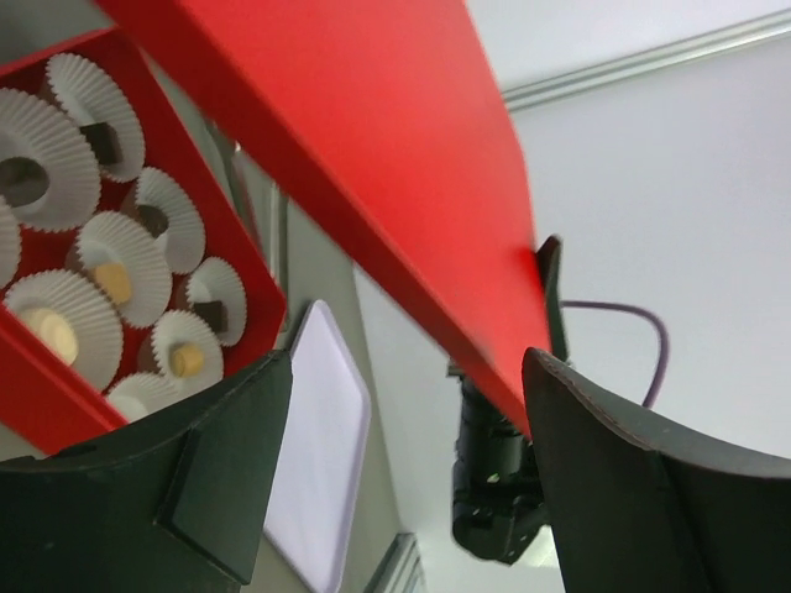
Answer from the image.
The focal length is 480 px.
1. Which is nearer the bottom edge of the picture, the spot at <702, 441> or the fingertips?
The spot at <702, 441> is nearer the bottom of the picture than the fingertips.
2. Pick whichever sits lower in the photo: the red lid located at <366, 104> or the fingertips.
In the photo, the fingertips appear lower than the red lid located at <366, 104>.
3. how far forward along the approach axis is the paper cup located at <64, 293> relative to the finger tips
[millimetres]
92 millimetres forward.
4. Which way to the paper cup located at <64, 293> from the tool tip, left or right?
Left!
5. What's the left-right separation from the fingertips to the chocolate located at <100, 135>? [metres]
Estimate: 0.203 metres to the left.
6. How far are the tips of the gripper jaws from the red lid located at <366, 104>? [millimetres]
Close to 75 millimetres.
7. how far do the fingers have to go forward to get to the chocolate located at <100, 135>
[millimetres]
The chocolate located at <100, 135> is 203 millimetres ahead.
